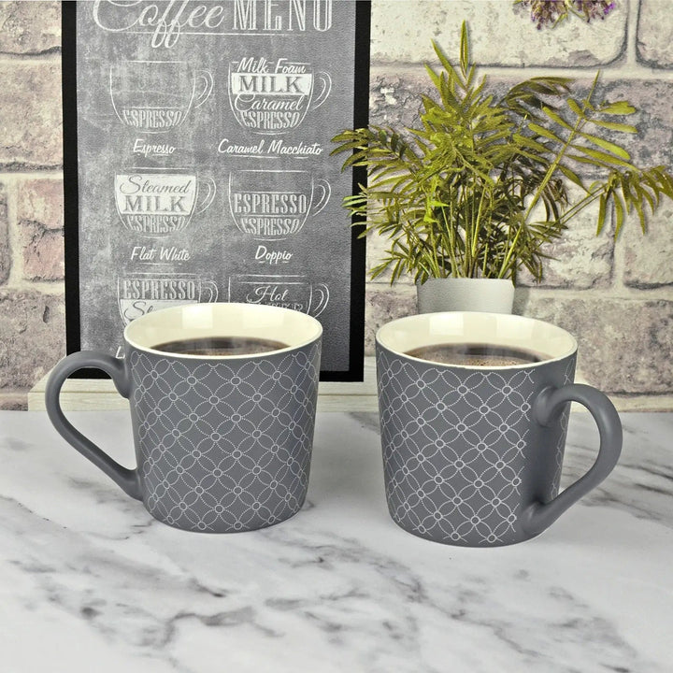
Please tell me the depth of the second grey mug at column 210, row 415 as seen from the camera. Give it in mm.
685
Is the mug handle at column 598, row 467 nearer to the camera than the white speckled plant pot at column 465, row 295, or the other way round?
mug handle
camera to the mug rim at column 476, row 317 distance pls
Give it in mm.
746
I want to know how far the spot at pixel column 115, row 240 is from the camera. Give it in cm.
85.8
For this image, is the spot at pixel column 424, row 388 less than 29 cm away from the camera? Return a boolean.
false
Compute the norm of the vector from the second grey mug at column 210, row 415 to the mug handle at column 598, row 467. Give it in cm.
18.1
